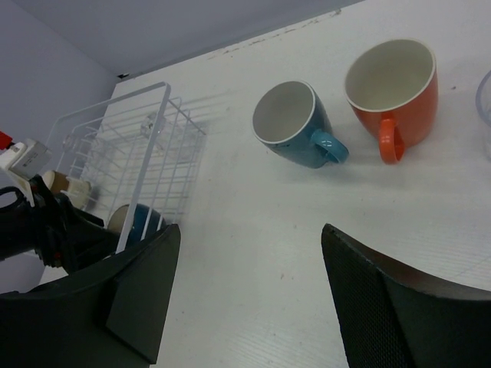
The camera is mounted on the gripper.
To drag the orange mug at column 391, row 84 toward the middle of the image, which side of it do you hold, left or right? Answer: left
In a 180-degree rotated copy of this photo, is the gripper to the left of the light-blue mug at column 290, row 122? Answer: no
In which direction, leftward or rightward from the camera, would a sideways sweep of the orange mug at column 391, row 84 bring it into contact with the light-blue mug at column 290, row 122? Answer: leftward
